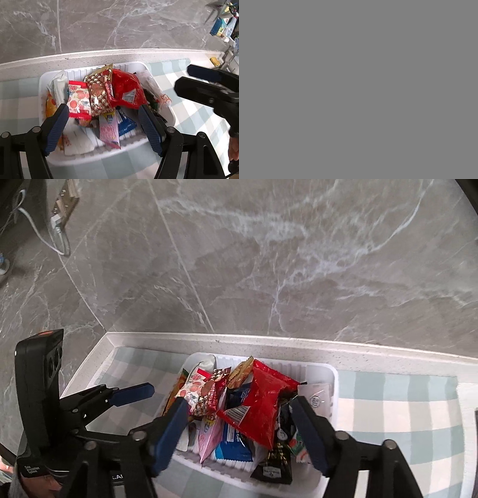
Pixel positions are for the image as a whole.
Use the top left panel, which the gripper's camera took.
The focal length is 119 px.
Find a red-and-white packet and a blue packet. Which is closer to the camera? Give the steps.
Red-and-white packet: pixel (79, 103), depth ≈ 18.1 cm
Blue packet: pixel (125, 123), depth ≈ 21.3 cm
Comparison: 18.1 < 21.3
Closer to the camera: red-and-white packet
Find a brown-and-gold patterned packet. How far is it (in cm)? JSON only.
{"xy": [99, 98], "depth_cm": 18.8}
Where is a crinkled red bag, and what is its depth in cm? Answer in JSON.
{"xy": [127, 90], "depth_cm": 20.8}
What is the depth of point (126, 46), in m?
0.303
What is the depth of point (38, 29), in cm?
19.5
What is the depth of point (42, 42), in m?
0.221
